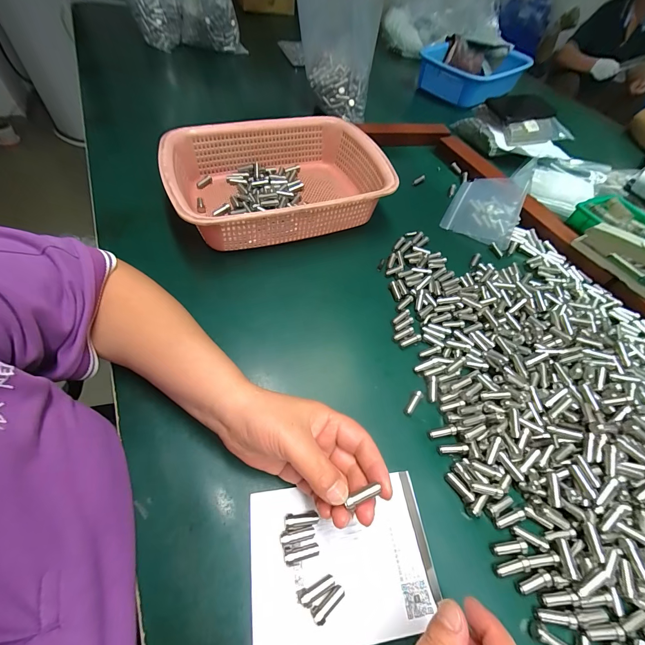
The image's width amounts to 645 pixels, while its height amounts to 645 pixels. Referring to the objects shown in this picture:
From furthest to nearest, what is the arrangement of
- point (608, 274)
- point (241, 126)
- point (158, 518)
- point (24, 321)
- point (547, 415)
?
point (241, 126), point (608, 274), point (547, 415), point (158, 518), point (24, 321)

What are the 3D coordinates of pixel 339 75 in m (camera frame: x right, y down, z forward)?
(0.035, -0.493, 0.627)

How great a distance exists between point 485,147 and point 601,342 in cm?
46.3

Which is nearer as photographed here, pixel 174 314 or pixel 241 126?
pixel 174 314

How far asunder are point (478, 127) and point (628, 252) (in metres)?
0.389

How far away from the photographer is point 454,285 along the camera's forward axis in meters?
0.424

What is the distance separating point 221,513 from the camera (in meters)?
0.256

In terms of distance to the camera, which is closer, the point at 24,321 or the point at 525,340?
the point at 24,321

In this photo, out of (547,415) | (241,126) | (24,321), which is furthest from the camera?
(241,126)

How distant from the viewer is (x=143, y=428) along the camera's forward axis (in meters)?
0.289

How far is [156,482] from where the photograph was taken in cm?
26.6

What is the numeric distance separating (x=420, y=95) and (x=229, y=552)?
99.6cm

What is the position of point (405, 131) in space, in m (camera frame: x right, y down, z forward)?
(0.171, -0.394, 0.649)

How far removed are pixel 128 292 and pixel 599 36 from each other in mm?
2305

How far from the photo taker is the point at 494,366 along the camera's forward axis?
348mm

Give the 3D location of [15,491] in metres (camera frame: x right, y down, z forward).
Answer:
(-0.178, 0.098, 0.183)

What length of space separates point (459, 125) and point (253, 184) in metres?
0.481

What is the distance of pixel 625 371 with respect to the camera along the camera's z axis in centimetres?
33.3

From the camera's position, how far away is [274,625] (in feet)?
0.723

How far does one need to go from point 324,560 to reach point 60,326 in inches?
10.78

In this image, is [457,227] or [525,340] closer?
[525,340]

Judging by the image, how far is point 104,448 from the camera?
0.244 metres

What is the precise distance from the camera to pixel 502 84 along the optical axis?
73.1 centimetres
